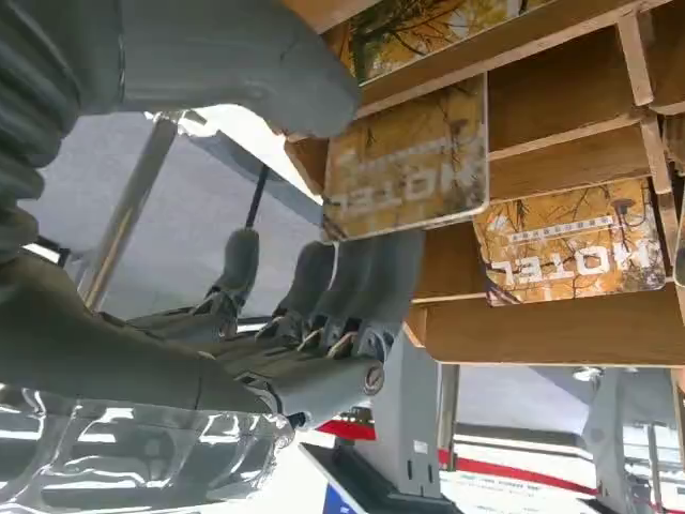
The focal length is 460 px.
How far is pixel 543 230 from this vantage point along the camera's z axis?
146 millimetres

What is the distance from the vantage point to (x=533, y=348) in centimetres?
16.7

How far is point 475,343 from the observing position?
0.593ft

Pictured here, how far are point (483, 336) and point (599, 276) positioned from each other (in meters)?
0.055

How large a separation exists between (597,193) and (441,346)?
84 millimetres

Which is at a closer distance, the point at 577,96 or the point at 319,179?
the point at 577,96

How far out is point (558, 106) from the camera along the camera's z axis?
119mm

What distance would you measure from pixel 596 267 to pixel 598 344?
0.109 ft

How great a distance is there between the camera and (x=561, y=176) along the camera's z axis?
5.36 inches

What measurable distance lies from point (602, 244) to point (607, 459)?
2.897m

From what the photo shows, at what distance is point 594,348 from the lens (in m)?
0.155

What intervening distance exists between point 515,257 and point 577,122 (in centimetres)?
5.1

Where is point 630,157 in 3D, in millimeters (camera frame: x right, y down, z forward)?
(80, -27, 126)

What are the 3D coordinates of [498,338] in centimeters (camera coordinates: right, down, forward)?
(6.0, 3.1, 17.6)

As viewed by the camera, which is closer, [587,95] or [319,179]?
[587,95]

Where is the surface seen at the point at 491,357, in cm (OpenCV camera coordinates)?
(5.7, 3.8, 17.5)

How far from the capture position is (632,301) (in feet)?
0.503

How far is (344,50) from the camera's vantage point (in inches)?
5.56

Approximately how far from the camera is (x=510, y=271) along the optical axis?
0.153 meters

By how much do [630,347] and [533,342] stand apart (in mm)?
31
